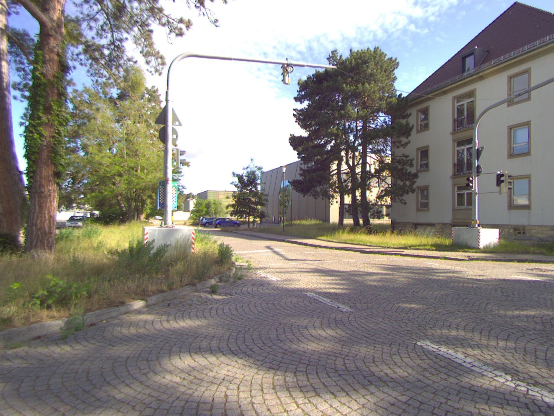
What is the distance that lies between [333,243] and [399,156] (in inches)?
634

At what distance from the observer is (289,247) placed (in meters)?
15.4

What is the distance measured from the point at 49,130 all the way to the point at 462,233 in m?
16.7

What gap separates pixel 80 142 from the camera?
40667 millimetres

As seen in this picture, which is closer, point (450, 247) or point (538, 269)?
point (538, 269)

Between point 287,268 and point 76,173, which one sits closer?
point 287,268

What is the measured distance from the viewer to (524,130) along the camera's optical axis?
2301 cm

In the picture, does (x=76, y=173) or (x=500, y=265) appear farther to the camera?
(x=76, y=173)

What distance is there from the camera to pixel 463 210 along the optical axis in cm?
2717

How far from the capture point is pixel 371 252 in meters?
14.2

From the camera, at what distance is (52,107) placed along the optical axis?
342 inches

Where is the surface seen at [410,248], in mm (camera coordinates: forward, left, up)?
(15983, -6270, -1804)

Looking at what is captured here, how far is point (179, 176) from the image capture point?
1526 inches

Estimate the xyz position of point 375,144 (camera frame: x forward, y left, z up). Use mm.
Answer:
(39125, -11321, 6999)

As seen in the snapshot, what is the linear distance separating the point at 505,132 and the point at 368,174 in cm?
977

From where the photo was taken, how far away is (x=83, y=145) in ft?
130

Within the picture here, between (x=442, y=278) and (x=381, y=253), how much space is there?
5.55m

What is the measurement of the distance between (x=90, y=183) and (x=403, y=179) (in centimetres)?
3597

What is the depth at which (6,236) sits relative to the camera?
9171 millimetres

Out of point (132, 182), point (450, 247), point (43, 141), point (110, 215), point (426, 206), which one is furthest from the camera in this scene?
point (110, 215)

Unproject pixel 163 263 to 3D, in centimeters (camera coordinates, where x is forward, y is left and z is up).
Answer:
(829, 275, -129)

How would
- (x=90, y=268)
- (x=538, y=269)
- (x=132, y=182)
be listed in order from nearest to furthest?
(x=90, y=268)
(x=538, y=269)
(x=132, y=182)

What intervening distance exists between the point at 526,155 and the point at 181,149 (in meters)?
23.2
